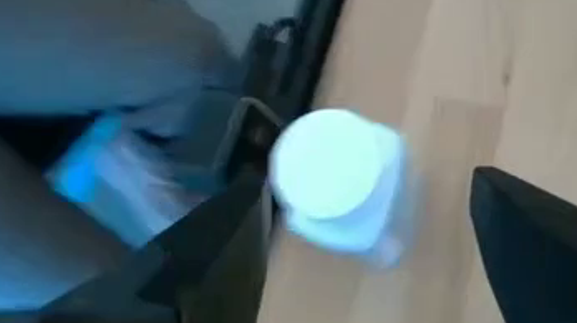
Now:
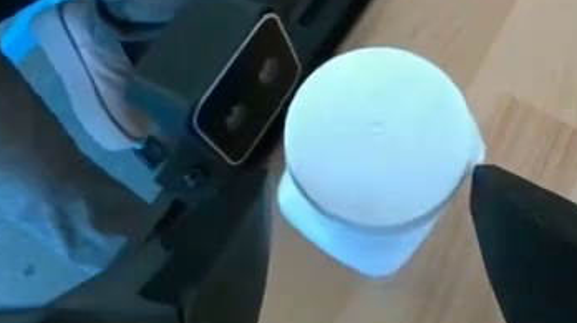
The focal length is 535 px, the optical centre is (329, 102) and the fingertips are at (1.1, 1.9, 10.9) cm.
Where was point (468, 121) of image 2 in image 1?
[390, 136]
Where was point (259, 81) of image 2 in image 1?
[256, 144]
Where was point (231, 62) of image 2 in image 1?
[234, 138]
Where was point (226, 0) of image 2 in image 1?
[218, 100]
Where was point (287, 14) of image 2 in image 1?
[264, 94]
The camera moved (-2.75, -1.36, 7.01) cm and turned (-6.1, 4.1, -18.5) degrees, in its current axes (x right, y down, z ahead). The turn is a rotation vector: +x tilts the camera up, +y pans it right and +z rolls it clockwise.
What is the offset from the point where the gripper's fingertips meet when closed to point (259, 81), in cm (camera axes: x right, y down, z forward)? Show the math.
Match in image 1: (256, 144)
Lens distortion: small
Corrected for the turn = (256, 144) rotated by (6.1, -4.1, 18.5) degrees = (217, 56)
Disparity in x = 217 - 259 = -42 px
Pixels from centre = 217 - 329 = -112 px
Depth = (focal length · move right - pixels from centre · move ahead) / disparity = (535 · (-2.75) - (-112) · 7.01) / (-42) = (-1471.25 - (-785.12)) / (-42) = -686.13 / (-42) = 16.3 cm
Right of the camera = (x - centre x) · depth / focal length = (259 - 329) · 16.3 / 535 = -2.1 cm
Down from the camera = (y - centre y) · depth / focal length = (81 - 102) · 16.3 / 535 = -0.6 cm
From the fingertips = (right, down, depth) - fingertips = (-2.1, -0.6, 16.3) - (1.1, 1.9, 10.9) = (-3.2, -2.5, 5.4) cm
Between the fingers? no
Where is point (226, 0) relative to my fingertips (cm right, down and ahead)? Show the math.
Match in image 1: (218, 100)
Lens distortion: small
Corrected for the turn = (218, 100) rotated by (6.1, -4.1, 18.5) degrees = (193, 1)
Disparity in x = 193 - 226 = -33 px
Pixels from centre = 193 - 329 = -136 px
Depth = (focal length · move right - pixels from centre · move ahead) / disparity = (535 · (-2.75) - (-136) · 7.01) / (-33) = (-1471.25 - (-953.36)) / (-33) = -517.89 / (-33) = 15.7 cm
Right of the camera = (x - centre x) · depth / focal length = (226 - 329) · 15.7 / 535 = -3.0 cm
Down from the camera = (y - centre y) · depth / focal length = (0 - 102) · 15.7 / 535 = -3.0 cm
From the fingertips = (right, down, depth) - fingertips = (-3.0, -3.0, 15.7) - (1.1, 1.9, 10.9) = (-4.1, -4.9, 4.8) cm
Between the fingers? no
